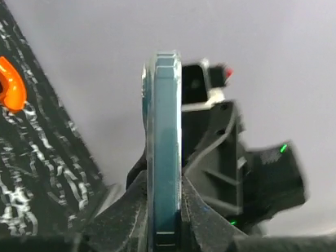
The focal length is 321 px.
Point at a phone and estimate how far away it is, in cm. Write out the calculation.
Position in the image: (163, 149)
Edges: (148, 157), (181, 157)
Apparent size = 181 - 148 = 33 px
True size ~ 1.1 cm
Distance = focal length * true size / apparent size = 321 * 1.1 / 33 = 10.7 cm
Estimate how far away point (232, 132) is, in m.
0.277
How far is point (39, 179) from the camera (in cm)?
48.9
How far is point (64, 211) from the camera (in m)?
0.519
